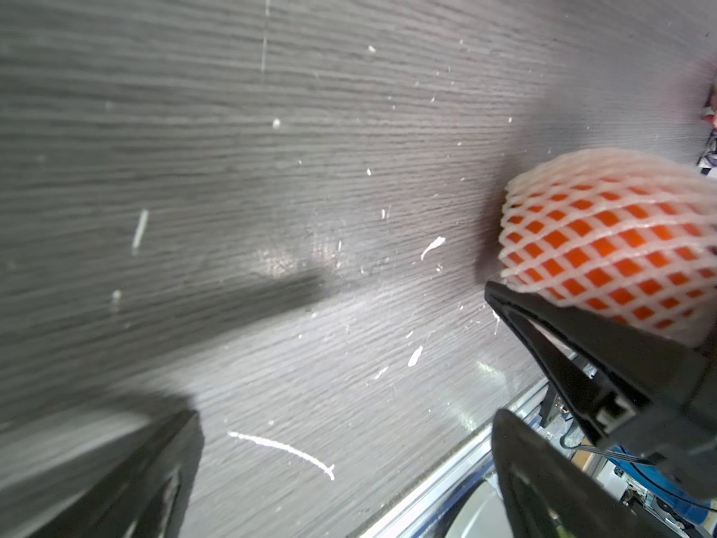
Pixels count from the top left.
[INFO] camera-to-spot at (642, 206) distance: 12.6 cm
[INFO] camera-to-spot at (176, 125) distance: 6.4 cm
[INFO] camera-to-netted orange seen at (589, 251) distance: 13.1 cm
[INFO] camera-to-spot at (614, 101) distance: 20.0 cm
